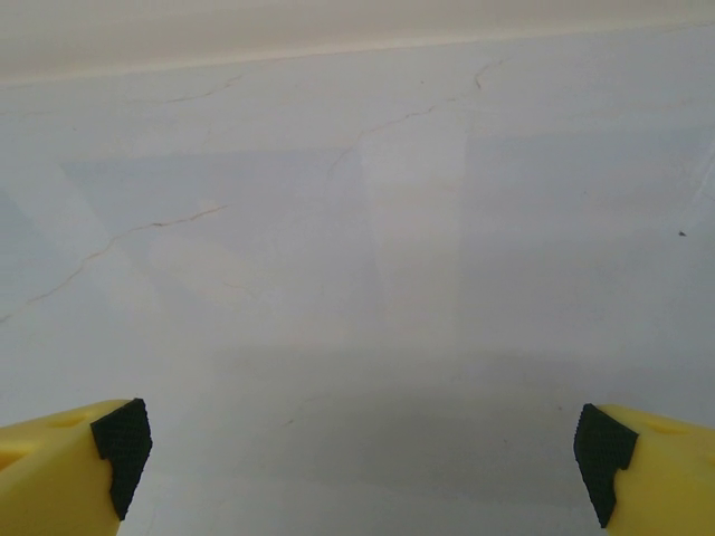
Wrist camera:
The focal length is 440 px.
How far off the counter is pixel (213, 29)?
It's 2.2 cm up.

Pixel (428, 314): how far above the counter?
Its height is 0.0 cm.

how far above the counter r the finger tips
The drop is 7.5 cm.

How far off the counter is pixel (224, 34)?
It's 1.5 cm up.

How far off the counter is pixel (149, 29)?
It's 2.9 cm up.

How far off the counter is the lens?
The camera is at 16.7 cm.

